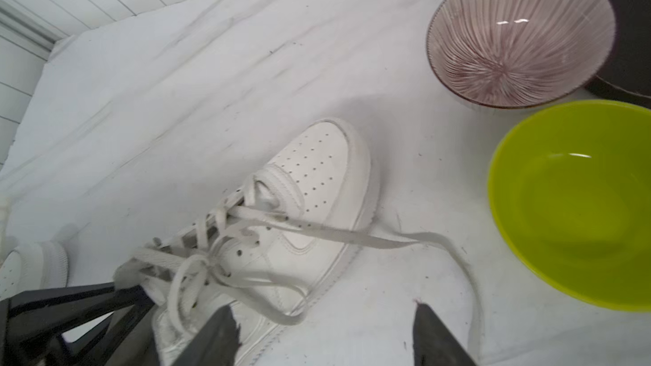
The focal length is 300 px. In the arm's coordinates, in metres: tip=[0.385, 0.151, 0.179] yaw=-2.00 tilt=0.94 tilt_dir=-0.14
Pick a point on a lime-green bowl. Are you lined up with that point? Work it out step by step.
Lime-green bowl: pixel (615, 207)
Where the gripper would land if it went straight down: (401, 305)
Gap right in the picture ≈ 0.147 m
Gap up in the picture ≈ 0.058 m
Picture right, in the arm's axes = (cos(yaw), sin(yaw)) = (cos(-2.00), sin(-2.00)) = (-0.416, -0.909)
Picture up, in the arm's axes = (-sin(yaw), cos(yaw)) = (0.909, -0.416)
Move = gap right · picture right + gap up · picture up = 0.147 · (-0.416, -0.909) + 0.058 · (0.909, -0.416) = (-0.008, -0.158) m
New position = tip + move = (0.385, 0.151) + (-0.008, -0.158) = (0.377, -0.007) m
Length of the move = √((-0.008)² + (-0.158)²) = 0.158 m
Lined up (within 0.02 m)? 0.158 ≥ 0.02, so no
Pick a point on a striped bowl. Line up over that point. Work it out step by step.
Striped bowl: pixel (518, 31)
Where the gripper would land if it went straight down: (401, 305)
Gap right in the picture ≈ 0.119 m
Gap up in the picture ≈ 0.195 m
Picture right, in the arm's axes = (cos(yaw), sin(yaw)) = (cos(-2.00), sin(-2.00)) = (-0.416, -0.909)
Picture up, in the arm's axes = (-sin(yaw), cos(yaw)) = (0.909, -0.416)
Move = gap right · picture right + gap up · picture up = 0.119 · (-0.416, -0.909) + 0.195 · (0.909, -0.416) = (0.128, -0.189) m
New position = tip + move = (0.385, 0.151) + (0.128, -0.189) = (0.513, -0.038) m
Length of the move = √(0.128² + (-0.189)²) = 0.228 m
Lined up already (within 0.02 m)? 0.228 ≥ 0.02, so no
